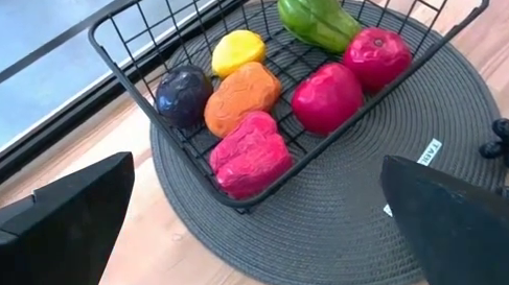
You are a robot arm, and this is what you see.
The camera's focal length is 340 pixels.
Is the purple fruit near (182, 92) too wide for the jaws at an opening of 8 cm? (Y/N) N
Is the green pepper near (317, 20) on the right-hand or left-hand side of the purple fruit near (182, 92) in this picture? Right
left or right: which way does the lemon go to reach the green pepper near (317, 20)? Right
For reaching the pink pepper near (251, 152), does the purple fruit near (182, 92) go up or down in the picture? Down
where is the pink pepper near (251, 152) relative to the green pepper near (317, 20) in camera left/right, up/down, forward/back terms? 7.7 cm left, 13.7 cm down, 8.2 cm back
